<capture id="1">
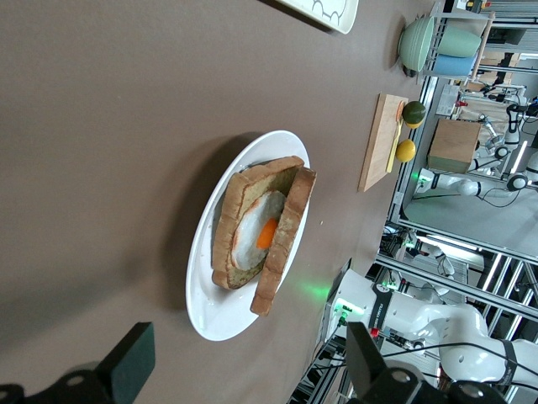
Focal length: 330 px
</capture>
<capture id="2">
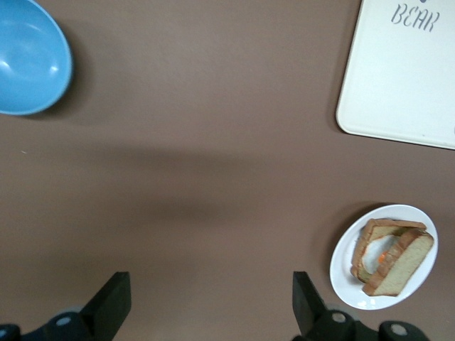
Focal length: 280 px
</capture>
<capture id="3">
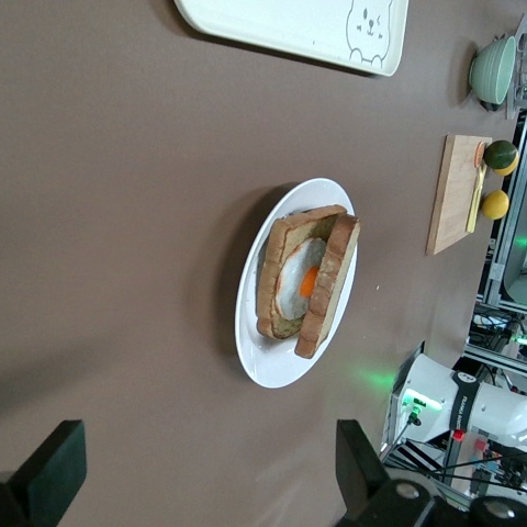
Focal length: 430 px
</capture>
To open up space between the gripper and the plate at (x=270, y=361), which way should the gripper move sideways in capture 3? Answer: left
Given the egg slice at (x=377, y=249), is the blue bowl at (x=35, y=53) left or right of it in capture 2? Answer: left
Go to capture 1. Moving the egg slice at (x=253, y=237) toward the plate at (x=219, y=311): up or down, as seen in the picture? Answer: down
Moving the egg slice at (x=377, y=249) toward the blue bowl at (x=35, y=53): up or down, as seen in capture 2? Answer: up
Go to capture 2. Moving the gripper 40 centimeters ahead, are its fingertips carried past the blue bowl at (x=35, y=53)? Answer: yes
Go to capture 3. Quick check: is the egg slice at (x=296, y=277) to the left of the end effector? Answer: no
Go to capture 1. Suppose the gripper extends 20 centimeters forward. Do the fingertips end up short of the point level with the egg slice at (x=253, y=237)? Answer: no
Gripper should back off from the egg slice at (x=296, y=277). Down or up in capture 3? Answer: down
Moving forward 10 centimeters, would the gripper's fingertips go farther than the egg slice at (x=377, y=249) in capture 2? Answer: no
